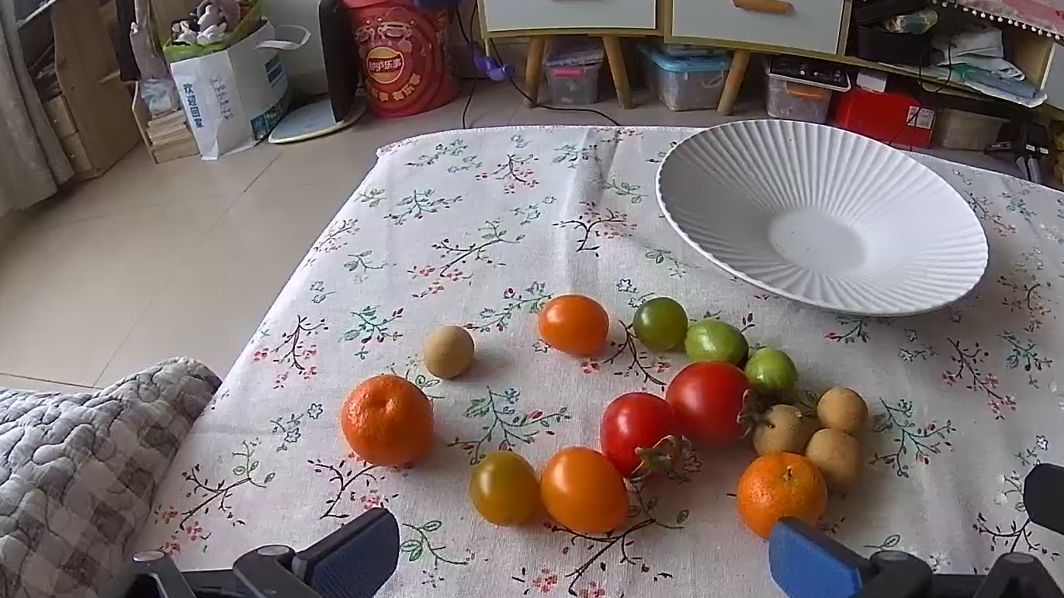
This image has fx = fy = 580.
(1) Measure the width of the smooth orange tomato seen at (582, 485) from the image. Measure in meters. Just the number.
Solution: 0.034
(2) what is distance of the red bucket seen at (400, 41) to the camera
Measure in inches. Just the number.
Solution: 44.1
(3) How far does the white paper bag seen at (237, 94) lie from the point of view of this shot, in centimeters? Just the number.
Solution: 114.6
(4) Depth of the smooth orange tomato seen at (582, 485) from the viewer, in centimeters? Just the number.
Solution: 22.1
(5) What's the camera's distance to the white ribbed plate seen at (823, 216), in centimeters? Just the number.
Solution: 35.9
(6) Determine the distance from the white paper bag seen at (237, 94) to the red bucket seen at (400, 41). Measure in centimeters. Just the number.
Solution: 46.8
